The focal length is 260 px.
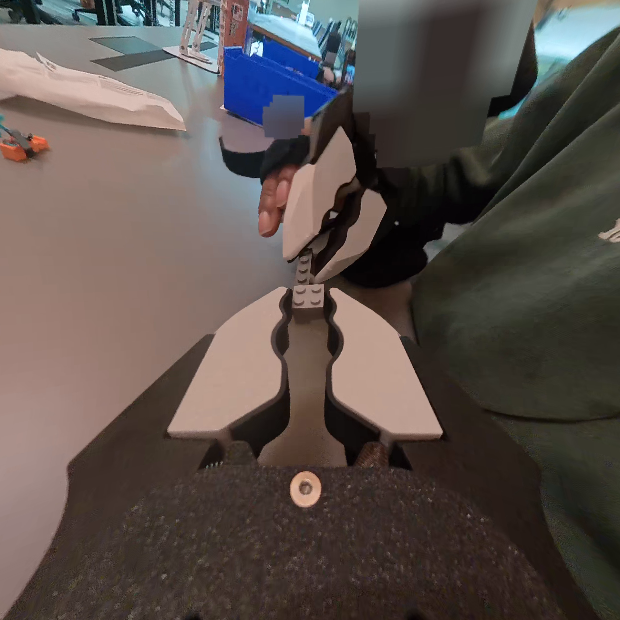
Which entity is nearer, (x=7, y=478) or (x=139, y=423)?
(x=139, y=423)

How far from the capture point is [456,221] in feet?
1.29

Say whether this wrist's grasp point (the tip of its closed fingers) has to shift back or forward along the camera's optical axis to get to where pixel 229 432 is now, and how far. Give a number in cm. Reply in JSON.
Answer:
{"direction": "back", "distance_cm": 8.1}

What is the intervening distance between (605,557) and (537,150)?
31.7cm

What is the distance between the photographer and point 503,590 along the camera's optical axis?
38mm

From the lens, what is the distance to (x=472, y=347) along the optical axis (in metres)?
0.20

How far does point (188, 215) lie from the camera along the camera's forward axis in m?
0.29

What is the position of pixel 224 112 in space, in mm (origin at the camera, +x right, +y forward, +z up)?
(-194, 590, 448)

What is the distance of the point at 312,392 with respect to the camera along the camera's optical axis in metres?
0.20

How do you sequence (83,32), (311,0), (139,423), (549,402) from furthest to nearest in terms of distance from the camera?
(311,0) → (83,32) → (549,402) → (139,423)

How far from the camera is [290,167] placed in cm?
17.1

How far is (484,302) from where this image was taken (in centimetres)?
21.6

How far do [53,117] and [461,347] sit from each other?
1.763ft

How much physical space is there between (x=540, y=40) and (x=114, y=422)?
6.61 meters

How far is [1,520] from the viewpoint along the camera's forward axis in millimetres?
114

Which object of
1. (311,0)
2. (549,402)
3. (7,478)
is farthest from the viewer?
(311,0)

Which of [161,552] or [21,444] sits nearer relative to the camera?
[161,552]

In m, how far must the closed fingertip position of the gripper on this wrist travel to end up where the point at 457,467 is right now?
0.10

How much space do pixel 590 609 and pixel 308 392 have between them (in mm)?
168

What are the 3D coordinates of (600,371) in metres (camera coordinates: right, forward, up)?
(0.158, 0.141, -0.034)

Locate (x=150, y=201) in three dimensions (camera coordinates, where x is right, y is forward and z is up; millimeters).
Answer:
(-176, 287, 120)

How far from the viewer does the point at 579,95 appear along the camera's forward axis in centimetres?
22.3

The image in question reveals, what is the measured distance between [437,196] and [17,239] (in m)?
0.44

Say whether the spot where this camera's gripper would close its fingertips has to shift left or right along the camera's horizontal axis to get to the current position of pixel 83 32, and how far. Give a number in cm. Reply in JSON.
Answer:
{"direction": "left", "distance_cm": 55.8}

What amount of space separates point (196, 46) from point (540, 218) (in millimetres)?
1217

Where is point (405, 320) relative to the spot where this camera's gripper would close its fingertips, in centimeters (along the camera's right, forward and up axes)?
(11.1, 15.7, -2.2)

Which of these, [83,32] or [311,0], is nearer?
[83,32]
